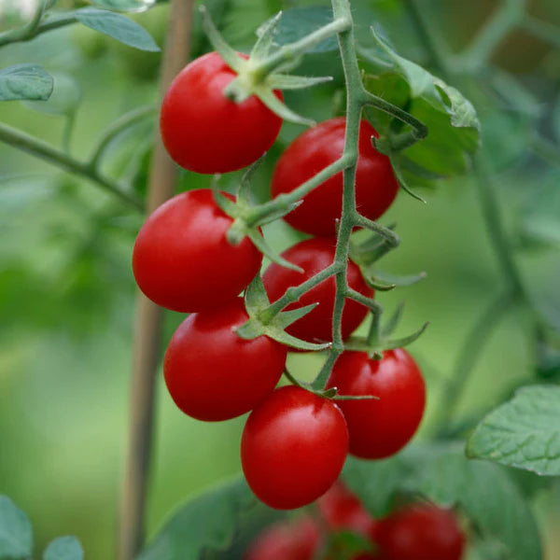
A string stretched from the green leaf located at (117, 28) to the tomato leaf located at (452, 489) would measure 16.0 cm.
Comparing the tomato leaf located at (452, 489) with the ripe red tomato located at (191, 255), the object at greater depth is the tomato leaf.
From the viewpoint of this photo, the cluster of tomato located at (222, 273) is 26.6 cm away.
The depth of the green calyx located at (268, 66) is 25.7 cm.
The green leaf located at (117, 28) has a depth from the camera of 28.6 cm.
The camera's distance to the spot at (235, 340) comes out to 27.5 cm.
